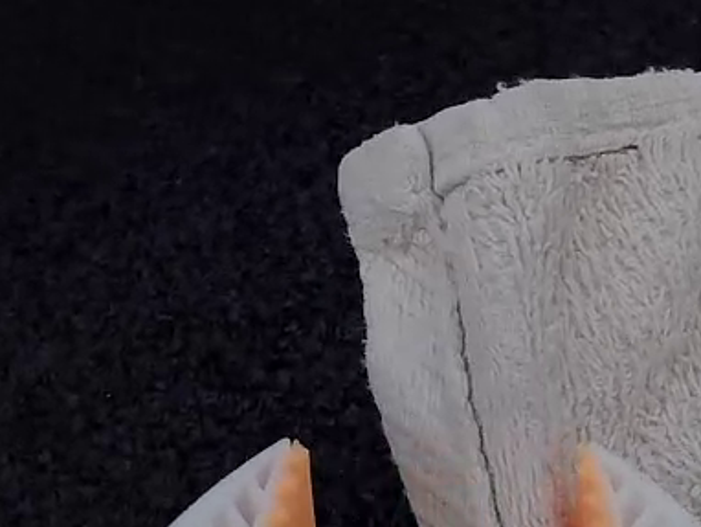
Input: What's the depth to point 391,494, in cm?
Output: About 14.7 cm.
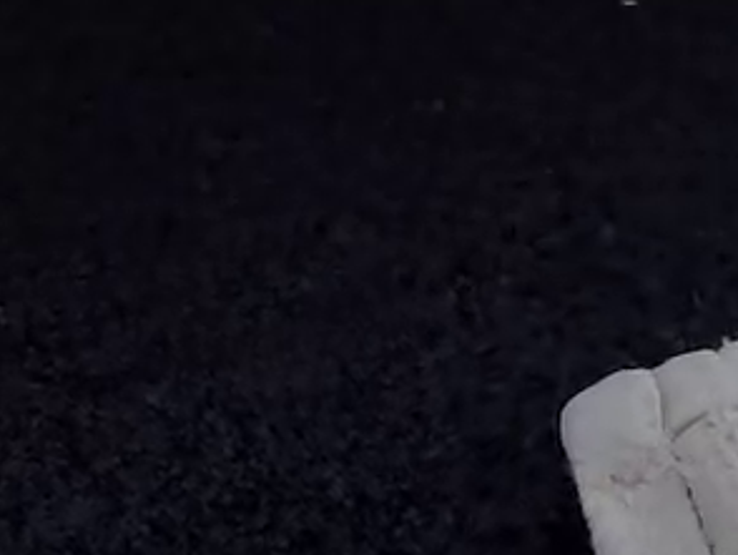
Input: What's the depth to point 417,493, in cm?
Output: About 18.3 cm.
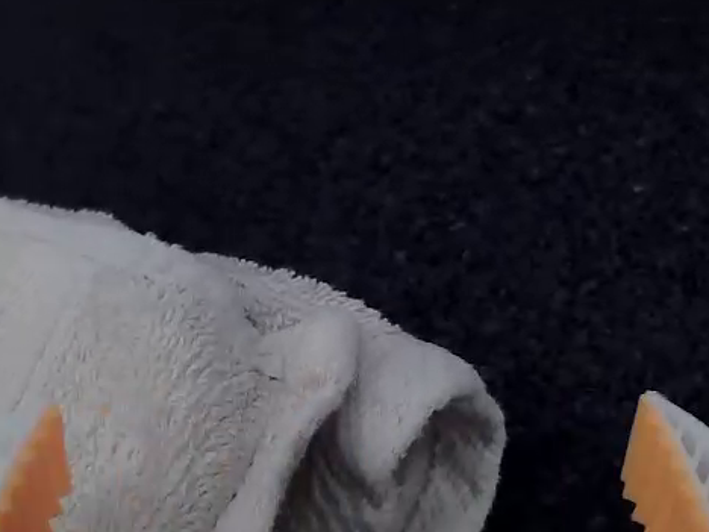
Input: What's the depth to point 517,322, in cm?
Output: About 15.7 cm.
